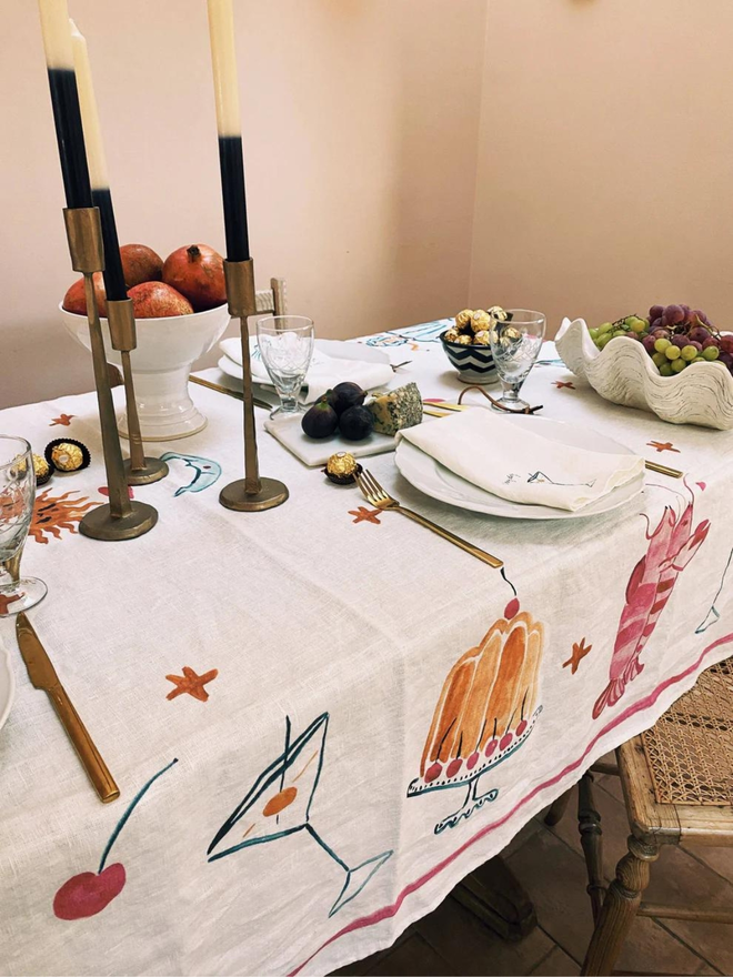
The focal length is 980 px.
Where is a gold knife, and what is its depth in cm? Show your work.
Position in the image: (64, 708)
Opposite edges: (16, 620), (113, 799)
Apparent span = sqrt((113 - 16)**2 + (799 - 620)**2) = 204 px
Physical span ~ 16.1 cm
Depth = focal length * physical span / apparent span = 980 * 16.1 / 204 = 77.3 cm
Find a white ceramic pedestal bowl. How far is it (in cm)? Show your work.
Position in the image: (161, 368)
Opposite edges: (152, 319), (177, 436)
Apparent span = sqrt((177 - 152)**2 + (436 - 319)**2) = 120 px
Physical span ~ 14.6 cm
Depth = focal length * physical span / apparent span = 980 * 14.6 / 120 = 119.2 cm
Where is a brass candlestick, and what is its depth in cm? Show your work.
Position in the image: (113, 463)
Opposite edges: (80, 207), (120, 536)
Apparent span = sqrt((120 - 80)**2 + (536 - 207)**2) = 331 px
Physical span ~ 32.6 cm
Depth = focal length * physical span / apparent span = 980 * 32.6 / 331 = 96.5 cm
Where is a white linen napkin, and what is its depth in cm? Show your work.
Position in the image: (522, 461)
Opposite edges: (400, 432), (629, 481)
Apparent span = sqrt((629 - 400)**2 + (481 - 432)**2) = 234 px
Physical span ~ 25.5 cm
Depth = focal length * physical span / apparent span = 980 * 25.5 / 234 = 106.8 cm
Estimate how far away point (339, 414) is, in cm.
120.3
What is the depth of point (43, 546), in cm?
97.1
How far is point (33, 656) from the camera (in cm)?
81.9
